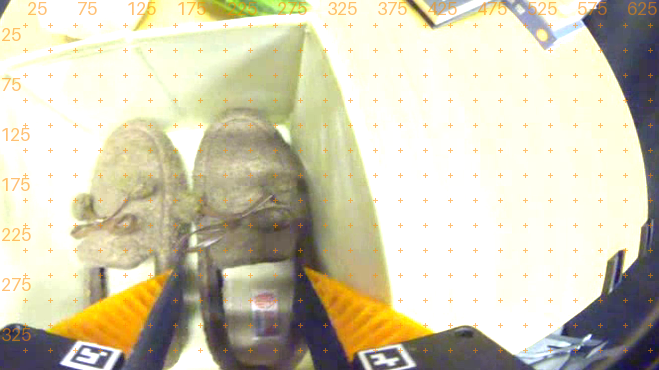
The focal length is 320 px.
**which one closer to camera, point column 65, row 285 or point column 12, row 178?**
Point column 12, row 178

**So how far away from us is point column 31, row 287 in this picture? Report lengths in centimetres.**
12.8 centimeters

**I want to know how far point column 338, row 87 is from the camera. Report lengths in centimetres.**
12.9 centimeters

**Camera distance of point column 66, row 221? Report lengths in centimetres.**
17.6 centimeters

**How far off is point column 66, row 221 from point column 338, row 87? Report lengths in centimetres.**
21.7 centimeters

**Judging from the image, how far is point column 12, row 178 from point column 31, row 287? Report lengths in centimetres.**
8.5 centimeters

